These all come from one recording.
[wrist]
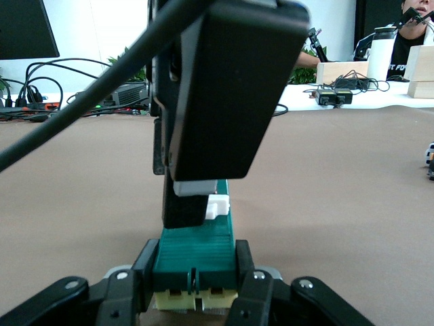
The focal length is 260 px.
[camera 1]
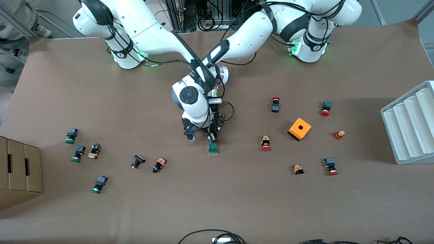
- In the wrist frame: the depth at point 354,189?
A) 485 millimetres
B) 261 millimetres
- B
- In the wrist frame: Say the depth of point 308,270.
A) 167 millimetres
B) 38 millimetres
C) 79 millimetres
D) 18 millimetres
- A
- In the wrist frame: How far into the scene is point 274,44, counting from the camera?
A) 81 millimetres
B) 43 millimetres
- A
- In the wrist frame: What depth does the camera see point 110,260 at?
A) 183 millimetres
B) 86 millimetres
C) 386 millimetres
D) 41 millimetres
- A
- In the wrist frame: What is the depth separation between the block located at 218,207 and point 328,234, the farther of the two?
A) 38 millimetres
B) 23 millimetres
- A
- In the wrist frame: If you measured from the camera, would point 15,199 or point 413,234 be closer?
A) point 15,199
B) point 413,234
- B
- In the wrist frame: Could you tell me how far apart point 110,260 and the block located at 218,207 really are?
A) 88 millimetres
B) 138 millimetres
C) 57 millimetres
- A
